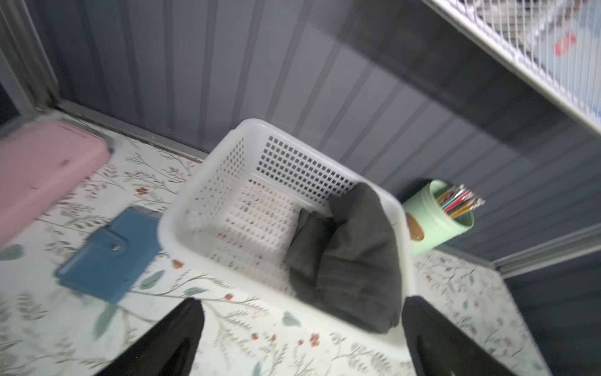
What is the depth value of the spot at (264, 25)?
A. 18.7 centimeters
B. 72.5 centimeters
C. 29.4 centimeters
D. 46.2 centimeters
C.

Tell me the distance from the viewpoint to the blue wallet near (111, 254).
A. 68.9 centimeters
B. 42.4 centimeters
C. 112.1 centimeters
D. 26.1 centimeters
D.

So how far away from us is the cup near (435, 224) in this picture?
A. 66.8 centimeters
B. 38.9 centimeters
B.

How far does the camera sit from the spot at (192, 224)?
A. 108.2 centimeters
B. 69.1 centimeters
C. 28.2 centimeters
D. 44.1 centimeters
C.

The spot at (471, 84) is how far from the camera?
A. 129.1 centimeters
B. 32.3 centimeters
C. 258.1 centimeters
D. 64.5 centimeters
B.

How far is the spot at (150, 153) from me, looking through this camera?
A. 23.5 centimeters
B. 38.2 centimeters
B.

